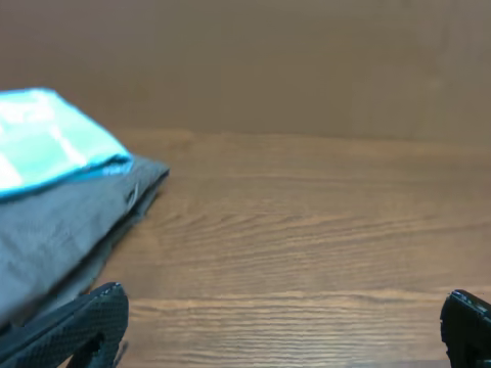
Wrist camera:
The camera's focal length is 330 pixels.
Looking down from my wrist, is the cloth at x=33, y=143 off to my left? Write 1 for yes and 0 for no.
1
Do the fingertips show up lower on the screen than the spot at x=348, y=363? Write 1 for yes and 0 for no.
0
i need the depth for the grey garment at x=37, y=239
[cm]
24.8 centimetres
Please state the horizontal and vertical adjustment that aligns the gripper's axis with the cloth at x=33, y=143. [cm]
Left: 24.3 centimetres, down: 3.1 centimetres
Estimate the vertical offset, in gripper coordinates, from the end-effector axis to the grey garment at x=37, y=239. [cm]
Down: 7.4 centimetres
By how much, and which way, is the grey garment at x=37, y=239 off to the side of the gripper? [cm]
Left: 18.8 centimetres
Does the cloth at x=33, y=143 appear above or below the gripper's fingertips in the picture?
Above
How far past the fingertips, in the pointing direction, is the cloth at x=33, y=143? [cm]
22.9 centimetres
